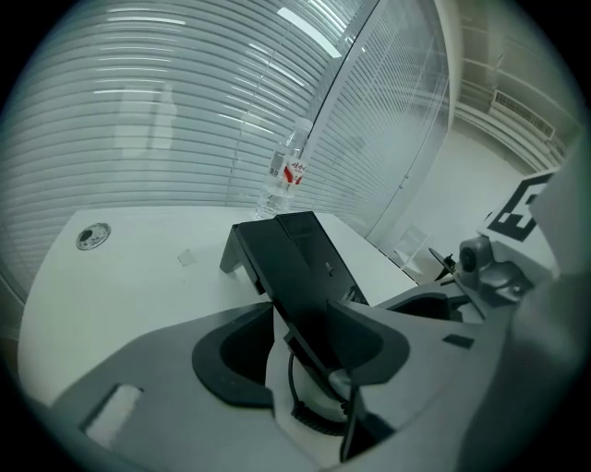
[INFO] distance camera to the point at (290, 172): 0.23 meters.
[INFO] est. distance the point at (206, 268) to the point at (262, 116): 0.34 meters.
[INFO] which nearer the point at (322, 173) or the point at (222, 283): The point at (222, 283).
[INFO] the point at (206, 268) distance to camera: 0.18 meters.
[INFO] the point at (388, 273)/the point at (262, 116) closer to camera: The point at (262, 116).
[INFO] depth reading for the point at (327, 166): 0.47 meters.
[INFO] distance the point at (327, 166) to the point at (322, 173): 0.03 meters.
